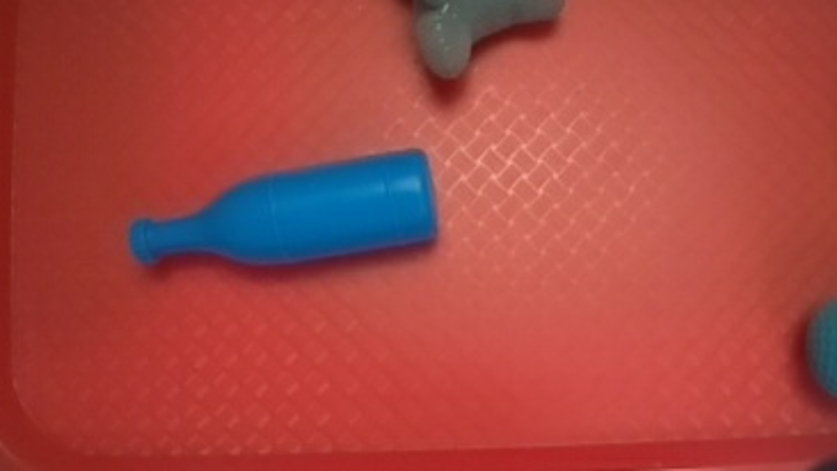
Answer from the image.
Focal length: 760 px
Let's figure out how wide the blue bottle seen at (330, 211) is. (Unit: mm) 30 mm
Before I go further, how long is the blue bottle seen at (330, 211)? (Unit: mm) 109 mm
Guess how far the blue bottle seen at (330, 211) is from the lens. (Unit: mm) 252 mm
